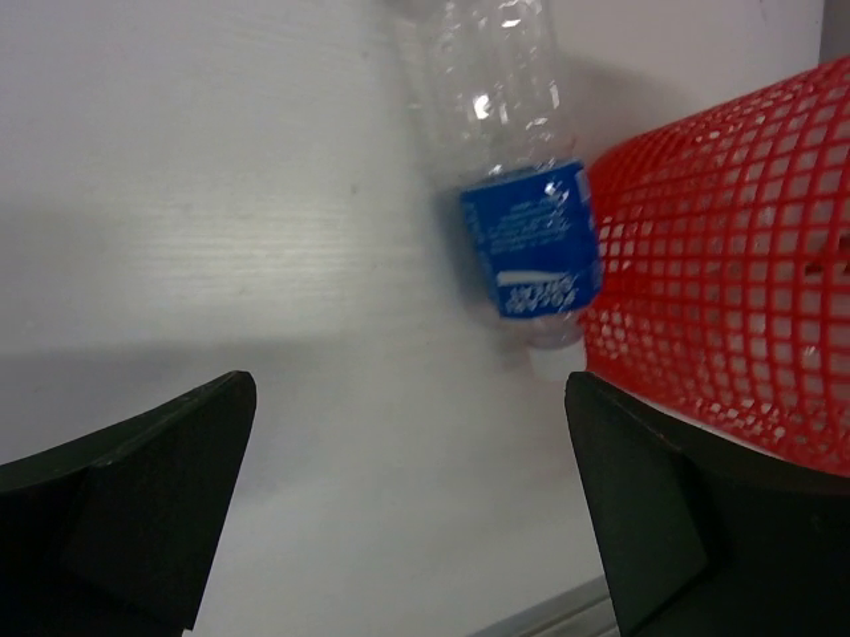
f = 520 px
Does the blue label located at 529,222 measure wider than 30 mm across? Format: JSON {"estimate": true}
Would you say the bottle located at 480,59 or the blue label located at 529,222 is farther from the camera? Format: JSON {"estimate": "bottle"}
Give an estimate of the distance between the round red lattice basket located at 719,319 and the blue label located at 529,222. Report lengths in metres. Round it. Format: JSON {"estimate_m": 0.09}
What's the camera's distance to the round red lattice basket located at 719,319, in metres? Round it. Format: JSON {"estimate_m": 0.22}
